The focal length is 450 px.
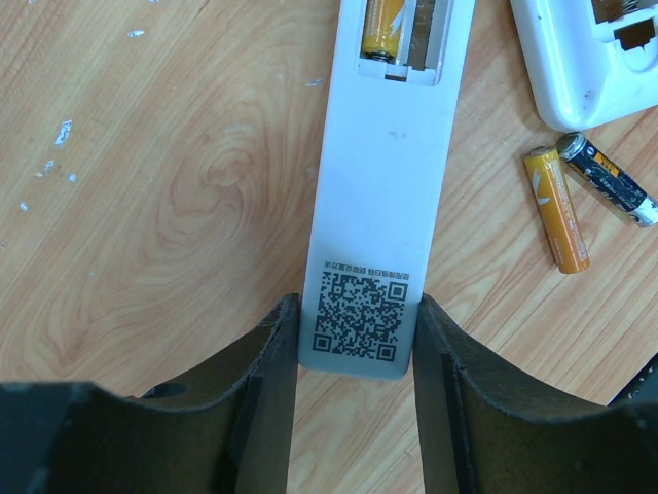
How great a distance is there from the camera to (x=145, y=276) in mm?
152

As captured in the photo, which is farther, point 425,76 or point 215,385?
point 425,76

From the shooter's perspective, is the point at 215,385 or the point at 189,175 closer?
the point at 215,385

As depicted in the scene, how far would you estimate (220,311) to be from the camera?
0.506 feet

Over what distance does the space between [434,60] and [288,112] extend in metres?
0.048

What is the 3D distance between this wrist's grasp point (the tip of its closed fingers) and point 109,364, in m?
0.088

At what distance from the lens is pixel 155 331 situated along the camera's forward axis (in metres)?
0.156

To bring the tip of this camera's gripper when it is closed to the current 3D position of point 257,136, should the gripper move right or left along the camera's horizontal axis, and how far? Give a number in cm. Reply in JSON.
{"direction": "left", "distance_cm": 3.2}

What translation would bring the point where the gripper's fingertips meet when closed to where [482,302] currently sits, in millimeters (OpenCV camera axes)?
(45, 1, 6)

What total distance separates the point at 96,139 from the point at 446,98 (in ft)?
0.350

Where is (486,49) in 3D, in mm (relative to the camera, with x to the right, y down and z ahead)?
(50, -63, 138)

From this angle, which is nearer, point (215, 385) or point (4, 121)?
point (215, 385)

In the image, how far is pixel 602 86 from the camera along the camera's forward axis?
0.121m

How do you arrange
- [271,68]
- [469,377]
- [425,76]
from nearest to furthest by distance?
[469,377], [425,76], [271,68]

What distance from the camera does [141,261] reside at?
5.93 inches

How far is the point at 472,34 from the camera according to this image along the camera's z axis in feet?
0.450

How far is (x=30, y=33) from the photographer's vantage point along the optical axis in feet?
0.447

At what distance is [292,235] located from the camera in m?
0.149

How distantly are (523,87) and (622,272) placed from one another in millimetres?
76

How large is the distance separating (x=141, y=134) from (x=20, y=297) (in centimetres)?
6.8

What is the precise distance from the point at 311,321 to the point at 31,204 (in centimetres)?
9.6

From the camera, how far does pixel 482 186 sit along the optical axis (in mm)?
147

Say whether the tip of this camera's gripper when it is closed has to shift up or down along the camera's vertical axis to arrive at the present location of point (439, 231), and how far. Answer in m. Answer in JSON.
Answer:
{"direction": "up", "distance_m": 0.024}

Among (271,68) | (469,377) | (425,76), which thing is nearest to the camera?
(469,377)

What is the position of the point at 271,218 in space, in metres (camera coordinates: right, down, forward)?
(-0.018, -0.009, 0.148)

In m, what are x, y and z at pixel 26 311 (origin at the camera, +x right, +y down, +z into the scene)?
(-0.100, 0.021, 0.153)

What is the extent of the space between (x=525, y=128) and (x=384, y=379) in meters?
0.104
